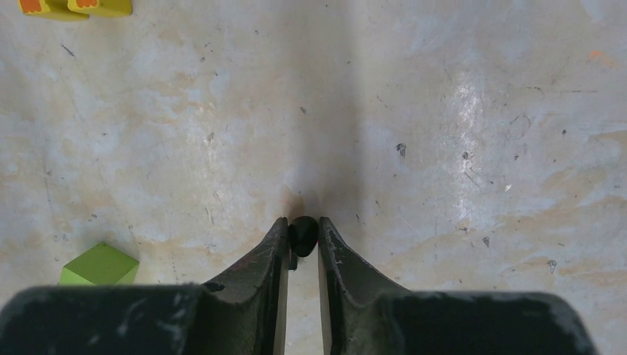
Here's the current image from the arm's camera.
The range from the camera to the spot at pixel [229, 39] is 132 millimeters.
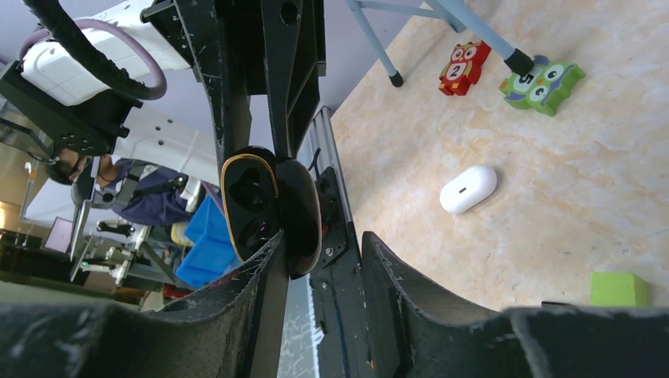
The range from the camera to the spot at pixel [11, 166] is 3329 millimeters.
